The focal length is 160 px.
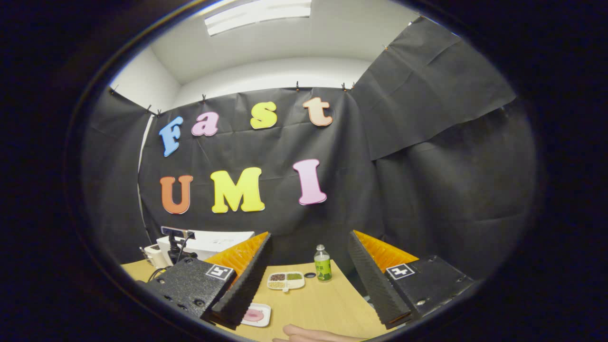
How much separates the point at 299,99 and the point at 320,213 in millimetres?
915

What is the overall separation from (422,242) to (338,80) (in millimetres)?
1521

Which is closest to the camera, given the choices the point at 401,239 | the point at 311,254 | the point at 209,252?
the point at 209,252

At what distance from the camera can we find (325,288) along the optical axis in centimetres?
44.6

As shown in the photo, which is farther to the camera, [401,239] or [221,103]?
[221,103]

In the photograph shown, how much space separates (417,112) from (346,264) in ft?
3.49

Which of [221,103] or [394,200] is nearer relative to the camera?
[394,200]

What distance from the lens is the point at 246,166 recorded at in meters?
0.87

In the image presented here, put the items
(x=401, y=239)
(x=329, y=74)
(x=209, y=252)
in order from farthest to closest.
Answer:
1. (x=329, y=74)
2. (x=401, y=239)
3. (x=209, y=252)

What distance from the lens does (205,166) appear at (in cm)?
83.2

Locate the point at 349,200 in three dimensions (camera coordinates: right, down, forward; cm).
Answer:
(27.0, 17.8, 88.8)

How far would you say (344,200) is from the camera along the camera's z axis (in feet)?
2.93

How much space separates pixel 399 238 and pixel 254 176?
0.96 m

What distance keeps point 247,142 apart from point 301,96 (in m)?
0.56

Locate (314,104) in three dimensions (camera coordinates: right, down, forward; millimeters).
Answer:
(65, -573, 989)

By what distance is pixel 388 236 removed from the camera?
30.61 inches

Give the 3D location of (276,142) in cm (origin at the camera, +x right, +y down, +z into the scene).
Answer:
(-18.1, -23.2, 92.6)

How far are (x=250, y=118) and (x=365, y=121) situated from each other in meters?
0.80

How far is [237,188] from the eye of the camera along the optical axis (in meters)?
0.84

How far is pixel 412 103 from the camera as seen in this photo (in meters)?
0.53

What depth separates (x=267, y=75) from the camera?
1.11m

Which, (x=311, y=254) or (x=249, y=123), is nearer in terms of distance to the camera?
(x=311, y=254)

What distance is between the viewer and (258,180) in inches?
34.05
